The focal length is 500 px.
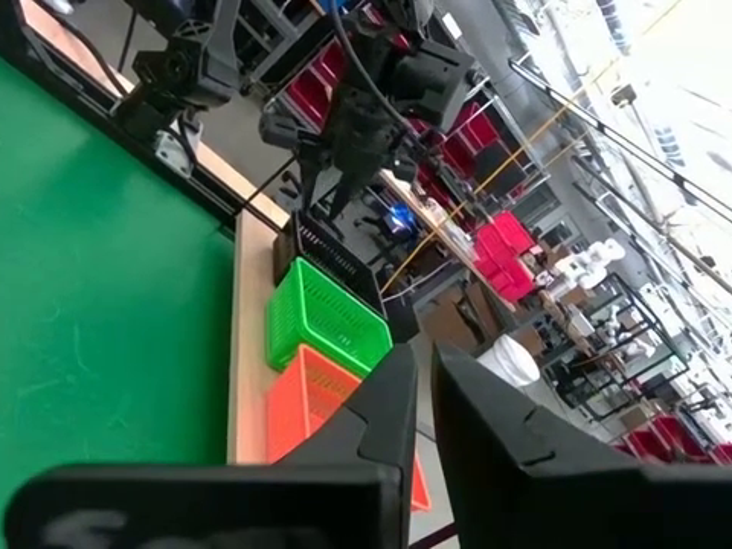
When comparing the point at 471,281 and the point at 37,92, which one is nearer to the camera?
the point at 37,92

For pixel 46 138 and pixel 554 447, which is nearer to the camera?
pixel 554 447

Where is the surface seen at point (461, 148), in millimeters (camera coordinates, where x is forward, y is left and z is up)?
(4108, -790, 1041)

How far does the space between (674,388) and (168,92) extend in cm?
479.7

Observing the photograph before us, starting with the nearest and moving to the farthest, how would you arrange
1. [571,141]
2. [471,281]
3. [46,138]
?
[46,138] < [471,281] < [571,141]

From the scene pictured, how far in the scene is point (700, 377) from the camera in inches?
162.33

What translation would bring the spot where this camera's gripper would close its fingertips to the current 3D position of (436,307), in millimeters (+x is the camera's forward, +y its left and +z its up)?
(3959, -570, -250)

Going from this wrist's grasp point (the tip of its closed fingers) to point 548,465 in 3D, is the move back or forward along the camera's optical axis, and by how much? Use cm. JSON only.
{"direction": "back", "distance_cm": 5.3}

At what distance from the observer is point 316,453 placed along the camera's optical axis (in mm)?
60

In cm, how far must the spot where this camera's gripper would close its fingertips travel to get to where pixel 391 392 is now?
3.2

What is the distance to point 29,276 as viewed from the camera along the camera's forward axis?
0.38 meters

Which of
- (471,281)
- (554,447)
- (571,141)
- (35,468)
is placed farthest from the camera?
(571,141)

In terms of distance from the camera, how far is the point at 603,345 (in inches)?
176.20

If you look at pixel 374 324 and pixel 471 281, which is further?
pixel 471 281

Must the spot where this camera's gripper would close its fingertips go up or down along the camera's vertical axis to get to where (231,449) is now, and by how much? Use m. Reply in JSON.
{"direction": "down", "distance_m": 0.113}

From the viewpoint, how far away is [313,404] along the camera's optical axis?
445mm

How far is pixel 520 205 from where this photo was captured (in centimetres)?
451.2

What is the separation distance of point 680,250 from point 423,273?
2396 mm

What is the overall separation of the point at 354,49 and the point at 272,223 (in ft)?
1.02

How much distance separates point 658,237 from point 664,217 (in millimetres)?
179

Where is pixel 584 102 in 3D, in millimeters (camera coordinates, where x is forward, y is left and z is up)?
(4391, -1953, 1530)

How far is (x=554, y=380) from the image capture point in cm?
484.0

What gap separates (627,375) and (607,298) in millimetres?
713

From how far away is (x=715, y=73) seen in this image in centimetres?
359.2

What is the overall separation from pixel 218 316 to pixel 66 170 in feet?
0.68

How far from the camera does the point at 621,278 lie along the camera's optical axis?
448.7cm

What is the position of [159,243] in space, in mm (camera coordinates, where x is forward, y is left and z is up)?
(534, 221, 33)
